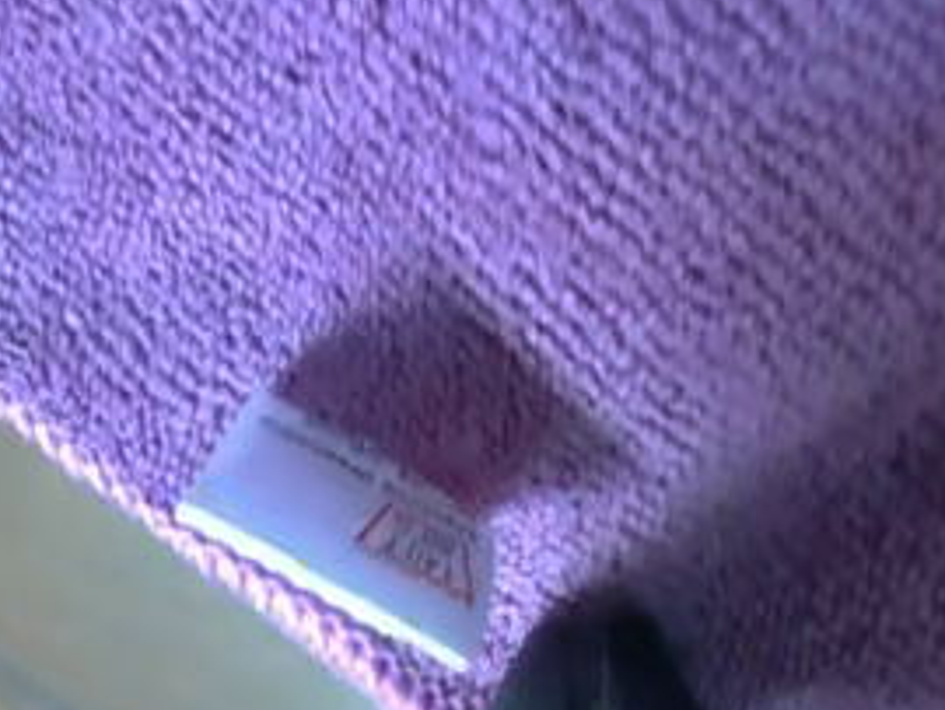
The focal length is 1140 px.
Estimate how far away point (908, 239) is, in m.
0.076
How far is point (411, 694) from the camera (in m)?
0.102
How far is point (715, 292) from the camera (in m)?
0.081
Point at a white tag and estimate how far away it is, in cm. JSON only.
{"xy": [344, 515], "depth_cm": 8.9}
